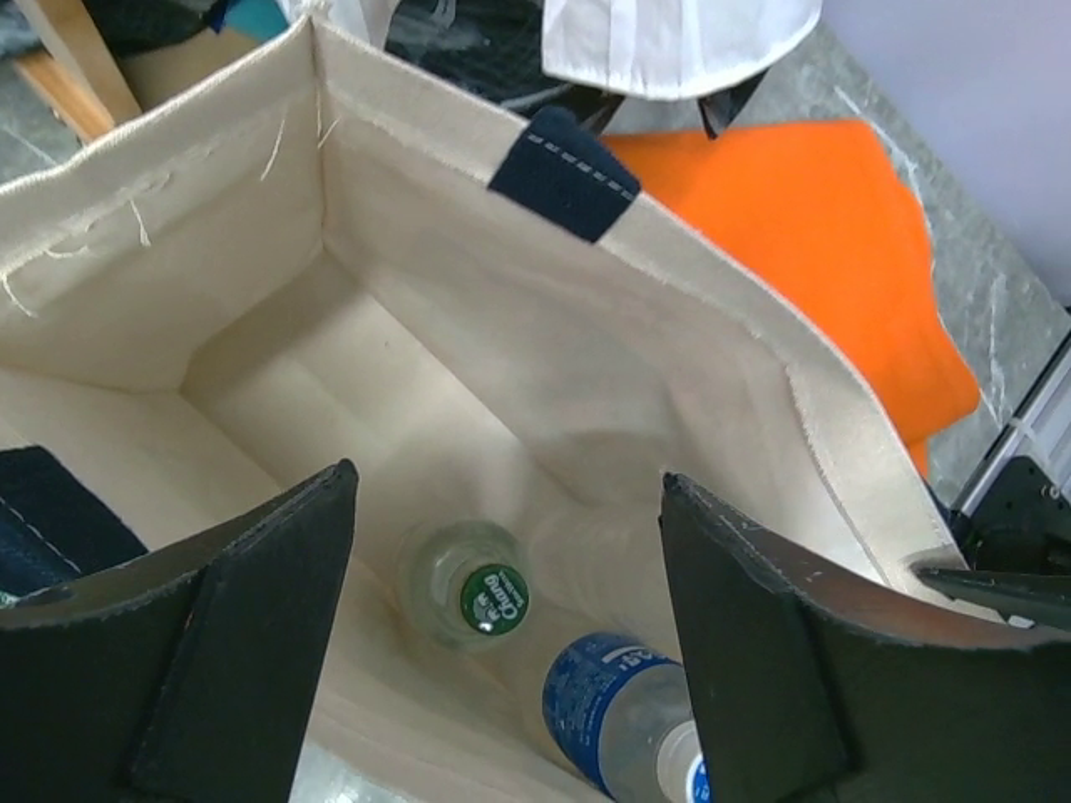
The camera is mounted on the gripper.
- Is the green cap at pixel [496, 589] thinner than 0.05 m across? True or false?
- True
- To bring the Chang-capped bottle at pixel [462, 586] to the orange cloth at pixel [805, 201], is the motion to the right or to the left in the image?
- Right
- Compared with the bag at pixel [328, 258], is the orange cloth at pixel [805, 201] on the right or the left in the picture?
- Right
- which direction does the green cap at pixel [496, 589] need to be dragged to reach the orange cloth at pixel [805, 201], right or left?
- Right
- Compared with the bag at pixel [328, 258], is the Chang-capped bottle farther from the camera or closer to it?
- Closer
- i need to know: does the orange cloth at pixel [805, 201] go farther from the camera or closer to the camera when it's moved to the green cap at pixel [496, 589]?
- Closer
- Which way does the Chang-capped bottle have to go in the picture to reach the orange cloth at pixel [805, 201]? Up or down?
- Up
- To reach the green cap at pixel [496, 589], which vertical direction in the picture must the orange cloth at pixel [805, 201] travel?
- Down
